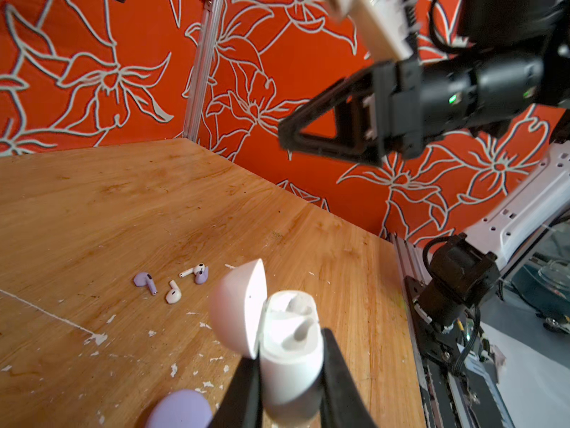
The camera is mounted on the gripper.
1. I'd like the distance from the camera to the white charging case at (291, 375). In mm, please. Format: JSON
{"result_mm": 68}
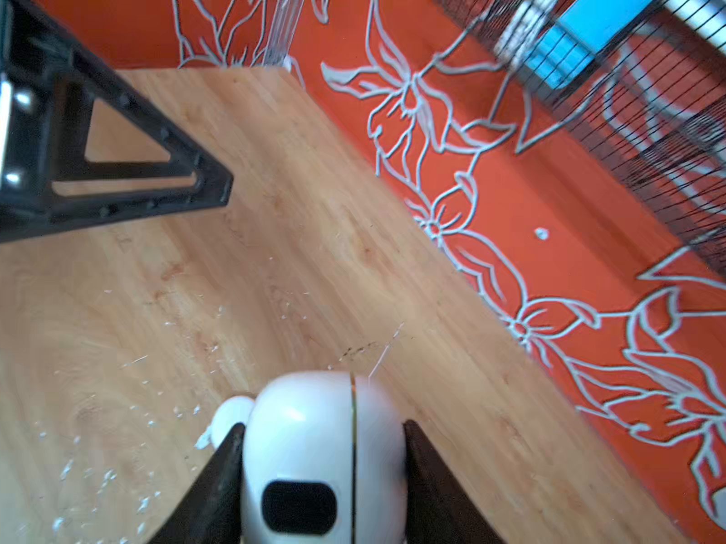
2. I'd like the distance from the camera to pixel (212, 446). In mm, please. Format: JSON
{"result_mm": 269}
